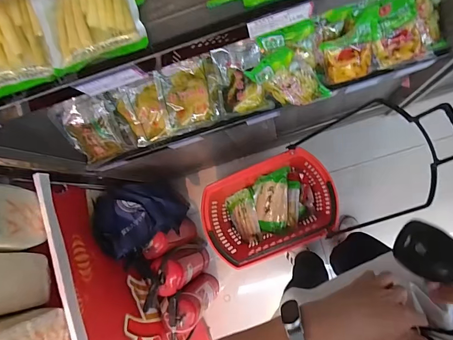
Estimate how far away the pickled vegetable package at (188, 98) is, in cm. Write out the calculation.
Endpoints: (180, 61), (202, 126)
True size ≈ 19.4 cm
Size in the image = √((202 − 180)² + (126 − 61)²) = 69 px
Focal length ≈ 330 px
Depth = focal length × true size / size in the image = 330 × 19.4 / 69 = 92.8 cm
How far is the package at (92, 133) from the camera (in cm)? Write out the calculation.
Endpoints: (71, 98), (109, 158)
True size ≈ 19.9 cm
Size in the image = √((109 − 71)² + (158 − 98)²) = 71 px
Depth = focal length × true size / size in the image = 330 × 19.9 / 71 = 92.5 cm
